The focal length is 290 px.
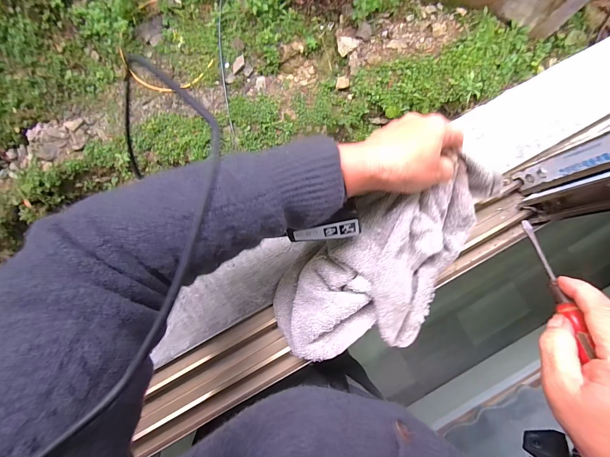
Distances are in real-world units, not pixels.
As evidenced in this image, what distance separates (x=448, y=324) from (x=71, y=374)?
1324 millimetres

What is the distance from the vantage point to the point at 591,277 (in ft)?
4.453

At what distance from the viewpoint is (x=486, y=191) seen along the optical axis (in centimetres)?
32.4

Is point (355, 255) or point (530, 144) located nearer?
point (355, 255)

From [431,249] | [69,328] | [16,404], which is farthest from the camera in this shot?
[431,249]

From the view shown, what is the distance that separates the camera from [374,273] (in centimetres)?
29.1

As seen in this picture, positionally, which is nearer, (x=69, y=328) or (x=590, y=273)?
(x=69, y=328)

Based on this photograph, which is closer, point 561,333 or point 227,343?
point 561,333

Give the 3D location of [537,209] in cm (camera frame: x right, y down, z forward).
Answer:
(26.4, -2.2, 33.4)

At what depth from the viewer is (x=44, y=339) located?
0.488 feet

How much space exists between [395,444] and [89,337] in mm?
215

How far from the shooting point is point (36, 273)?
165mm

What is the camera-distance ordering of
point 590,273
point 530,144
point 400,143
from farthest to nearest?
point 590,273, point 530,144, point 400,143

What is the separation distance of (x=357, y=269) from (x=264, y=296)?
0.398 ft

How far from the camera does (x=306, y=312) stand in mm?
306

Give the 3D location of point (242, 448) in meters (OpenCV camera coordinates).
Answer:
(-0.039, 0.136, 0.181)

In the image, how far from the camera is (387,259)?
27.8 centimetres

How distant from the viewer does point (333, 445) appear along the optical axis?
195 mm

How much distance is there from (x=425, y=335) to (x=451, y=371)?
15.5cm

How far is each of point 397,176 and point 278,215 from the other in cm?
10.3

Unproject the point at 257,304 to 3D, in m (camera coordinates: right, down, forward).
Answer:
(-0.056, 0.091, 0.352)

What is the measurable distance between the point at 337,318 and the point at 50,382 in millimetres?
221

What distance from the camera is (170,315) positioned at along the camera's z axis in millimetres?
352
